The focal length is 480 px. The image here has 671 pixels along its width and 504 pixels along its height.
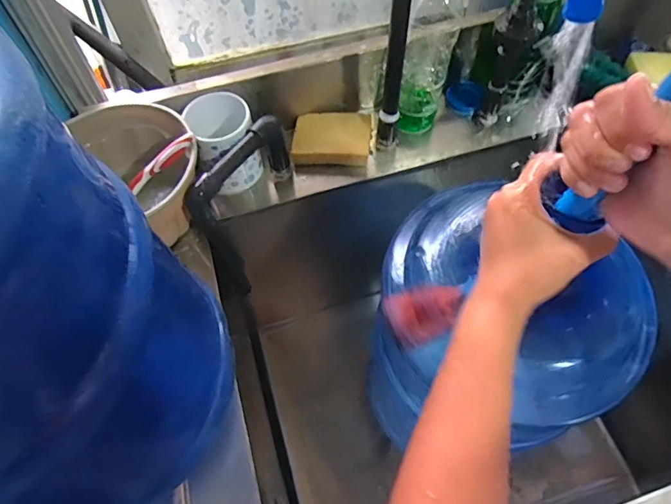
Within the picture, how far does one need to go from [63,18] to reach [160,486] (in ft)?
1.86

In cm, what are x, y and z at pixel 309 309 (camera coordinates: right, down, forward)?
(-5.7, 12.5, 105.7)

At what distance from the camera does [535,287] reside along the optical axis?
1.138 feet

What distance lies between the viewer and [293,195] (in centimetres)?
68.6

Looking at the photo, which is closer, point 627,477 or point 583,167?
point 583,167

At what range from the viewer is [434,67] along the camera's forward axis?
0.63m

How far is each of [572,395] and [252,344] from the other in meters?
0.50

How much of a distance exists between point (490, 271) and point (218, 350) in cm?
24.8

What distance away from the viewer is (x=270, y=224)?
100.9 cm

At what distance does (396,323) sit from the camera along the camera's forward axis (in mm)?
445

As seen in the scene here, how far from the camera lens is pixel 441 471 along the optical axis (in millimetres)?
313

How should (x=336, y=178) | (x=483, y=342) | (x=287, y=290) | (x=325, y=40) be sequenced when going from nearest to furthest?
1. (x=483, y=342)
2. (x=336, y=178)
3. (x=325, y=40)
4. (x=287, y=290)

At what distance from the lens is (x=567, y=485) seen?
76.8 centimetres

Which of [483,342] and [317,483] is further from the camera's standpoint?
[317,483]

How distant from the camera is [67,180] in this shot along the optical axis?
239 mm

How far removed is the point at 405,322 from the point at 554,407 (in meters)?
0.17

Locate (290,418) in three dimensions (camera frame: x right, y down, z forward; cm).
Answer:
(-7.4, 27.6, 80.5)

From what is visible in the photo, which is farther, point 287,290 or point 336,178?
point 287,290

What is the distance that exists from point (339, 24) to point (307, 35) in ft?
0.17

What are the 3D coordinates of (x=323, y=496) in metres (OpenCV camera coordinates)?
(-0.019, 0.388, 0.768)

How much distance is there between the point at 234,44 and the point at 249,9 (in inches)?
2.18

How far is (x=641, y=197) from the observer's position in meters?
0.29

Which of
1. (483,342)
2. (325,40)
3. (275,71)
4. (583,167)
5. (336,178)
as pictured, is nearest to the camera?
(583,167)
